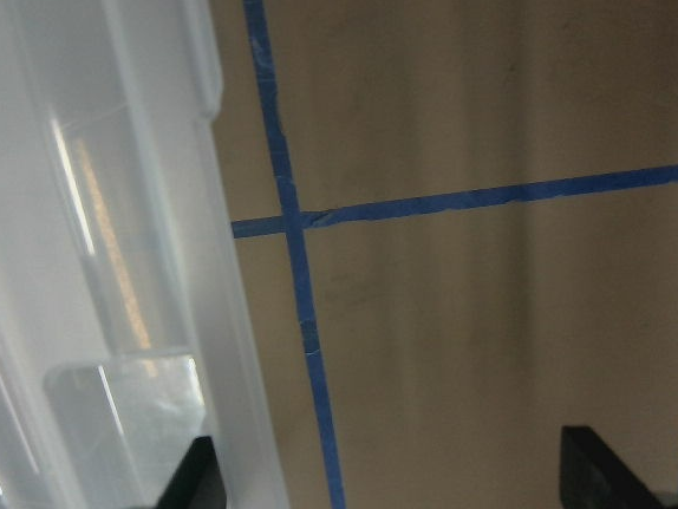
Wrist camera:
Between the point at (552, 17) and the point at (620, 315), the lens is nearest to the point at (552, 17).
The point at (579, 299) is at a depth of 32.2cm.
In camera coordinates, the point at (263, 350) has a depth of 33.7cm.
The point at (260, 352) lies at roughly 33.8cm from the camera.
